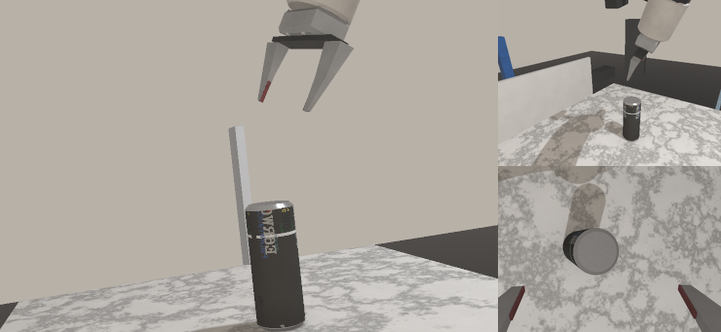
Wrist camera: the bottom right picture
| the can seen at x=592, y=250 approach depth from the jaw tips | 0.101 m |
